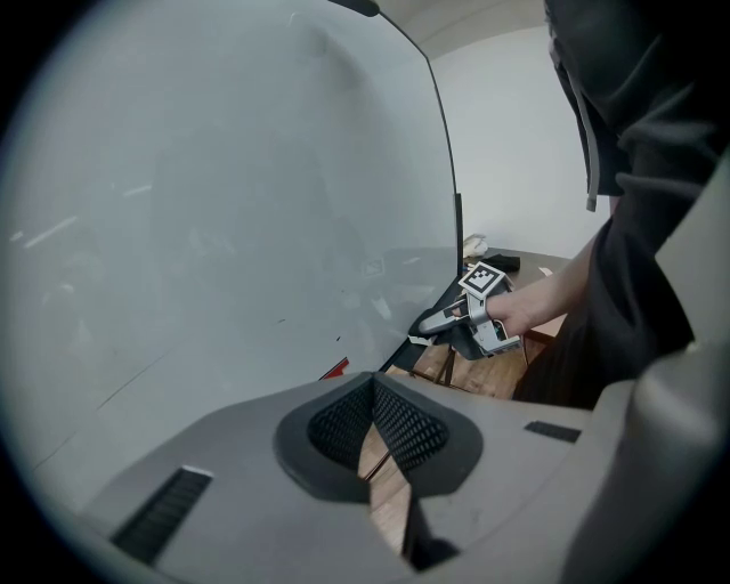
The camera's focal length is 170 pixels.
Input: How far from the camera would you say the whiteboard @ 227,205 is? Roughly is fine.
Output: Roughly 11 centimeters from the viewpoint.
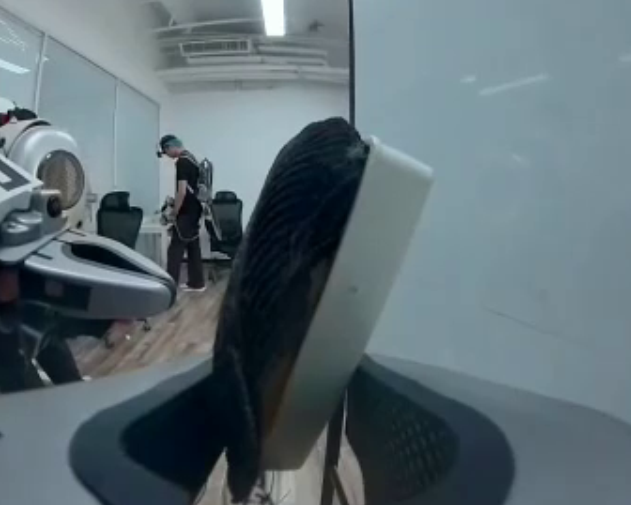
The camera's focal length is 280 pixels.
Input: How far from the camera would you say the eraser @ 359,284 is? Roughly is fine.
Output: Roughly 8 centimeters from the viewpoint.
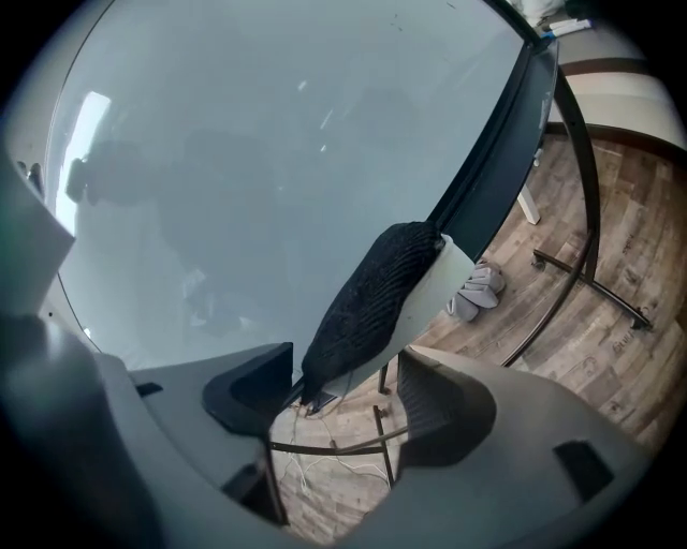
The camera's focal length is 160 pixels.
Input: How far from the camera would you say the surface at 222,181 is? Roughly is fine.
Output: Roughly 8 centimeters from the viewpoint.
